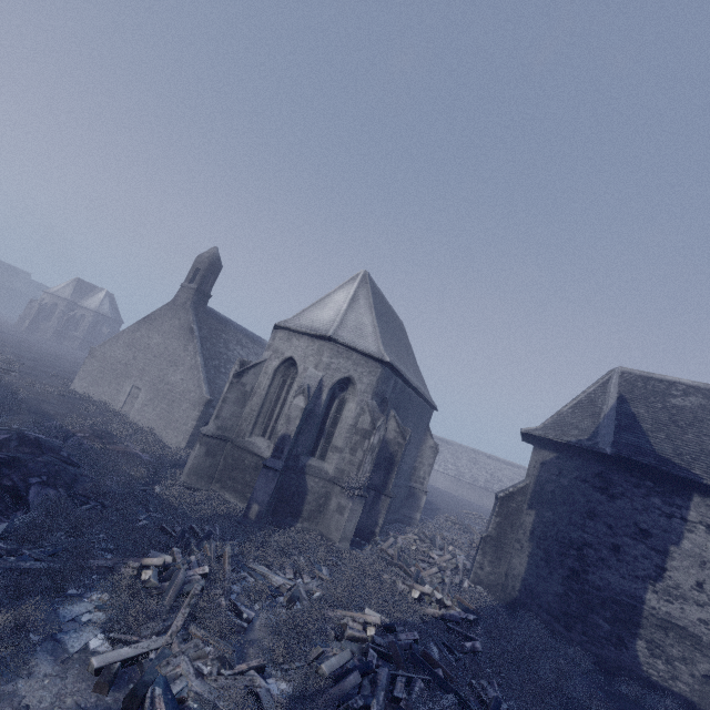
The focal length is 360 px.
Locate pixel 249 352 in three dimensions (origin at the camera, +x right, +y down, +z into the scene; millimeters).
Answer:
(-8496, -222, 28469)

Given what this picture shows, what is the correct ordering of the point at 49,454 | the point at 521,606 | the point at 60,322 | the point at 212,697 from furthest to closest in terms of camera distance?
the point at 60,322
the point at 521,606
the point at 49,454
the point at 212,697

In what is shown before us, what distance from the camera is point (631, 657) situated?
11.6 metres

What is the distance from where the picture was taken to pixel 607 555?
12.7 metres

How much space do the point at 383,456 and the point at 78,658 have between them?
12.7 m

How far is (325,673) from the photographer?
20.5ft

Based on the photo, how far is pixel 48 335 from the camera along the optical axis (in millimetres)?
60312

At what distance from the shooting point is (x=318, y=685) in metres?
5.99

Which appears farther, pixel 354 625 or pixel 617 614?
pixel 617 614

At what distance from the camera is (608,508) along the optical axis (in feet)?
43.0

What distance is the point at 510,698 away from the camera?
7.92m

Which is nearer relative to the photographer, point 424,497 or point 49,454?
point 49,454

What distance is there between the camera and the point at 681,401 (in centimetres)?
1511

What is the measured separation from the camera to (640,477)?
512 inches

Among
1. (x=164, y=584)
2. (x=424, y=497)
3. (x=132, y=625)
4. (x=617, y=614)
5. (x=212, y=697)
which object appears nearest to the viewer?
(x=212, y=697)

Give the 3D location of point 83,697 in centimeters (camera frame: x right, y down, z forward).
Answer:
(-360, 454, 471)

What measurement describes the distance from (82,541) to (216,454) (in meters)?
6.74

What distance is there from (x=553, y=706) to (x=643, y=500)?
780cm

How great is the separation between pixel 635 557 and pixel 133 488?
16961 mm

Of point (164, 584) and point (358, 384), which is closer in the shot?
point (164, 584)

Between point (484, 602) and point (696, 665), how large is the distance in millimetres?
6222

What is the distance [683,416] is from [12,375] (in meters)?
36.1

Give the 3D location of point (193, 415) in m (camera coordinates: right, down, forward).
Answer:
(-9.14, 3.42, 20.11)
